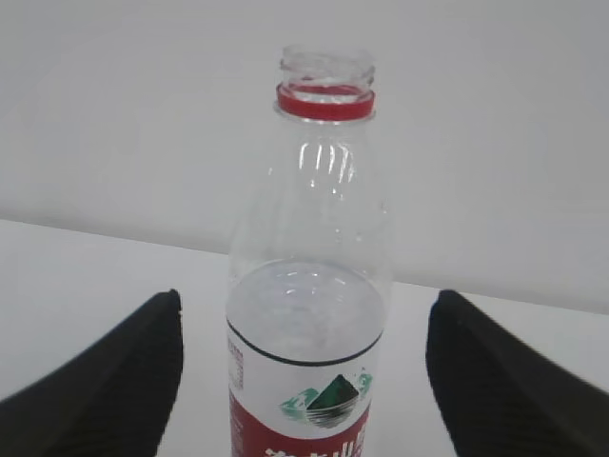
Prompt: Quick one: depth of pixel (547, 151)?
Response: 371 millimeters

Prompt: What's the range from the camera to the bottle seen at (309, 315)?
Response: 160 millimeters

Prompt: Estimate how far from the lens pixel (589, 309) is.
Response: 433 millimeters

